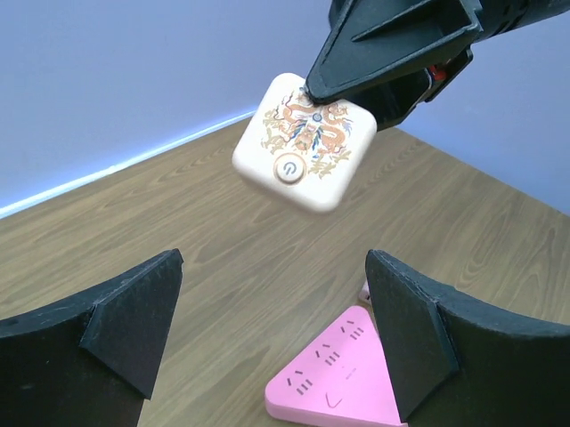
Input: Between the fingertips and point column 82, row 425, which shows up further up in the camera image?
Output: the fingertips
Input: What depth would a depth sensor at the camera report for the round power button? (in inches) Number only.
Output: 6.4
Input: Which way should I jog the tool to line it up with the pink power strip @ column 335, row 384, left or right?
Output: right
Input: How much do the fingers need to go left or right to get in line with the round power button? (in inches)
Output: right by 0.3
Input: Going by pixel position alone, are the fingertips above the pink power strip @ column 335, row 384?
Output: yes
